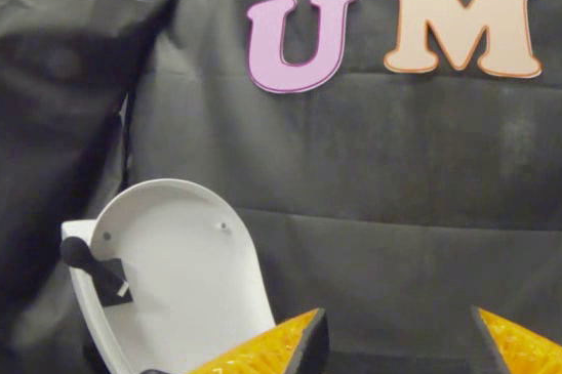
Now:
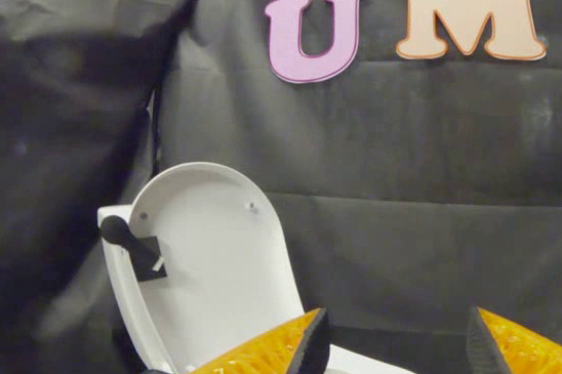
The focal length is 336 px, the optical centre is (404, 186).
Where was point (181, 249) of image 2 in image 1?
[147, 272]
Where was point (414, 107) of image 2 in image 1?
[400, 123]
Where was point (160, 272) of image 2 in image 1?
[125, 296]
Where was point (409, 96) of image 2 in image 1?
[395, 112]
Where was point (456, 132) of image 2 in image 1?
[443, 151]
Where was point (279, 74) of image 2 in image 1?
[258, 82]
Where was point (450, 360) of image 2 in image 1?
out of view
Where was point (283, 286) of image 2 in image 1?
[256, 310]
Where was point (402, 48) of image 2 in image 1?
[391, 60]
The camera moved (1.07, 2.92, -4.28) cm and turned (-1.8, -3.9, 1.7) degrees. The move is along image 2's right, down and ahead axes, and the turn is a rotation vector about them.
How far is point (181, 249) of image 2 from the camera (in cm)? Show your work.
Match in image 1: (147, 272)
Lens distortion: too large to triangulate
Estimated depth ≈ 45.1 cm
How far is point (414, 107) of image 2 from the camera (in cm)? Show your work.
Match in image 1: (400, 123)
Lens distortion: too large to triangulate
Estimated depth ≈ 74.8 cm
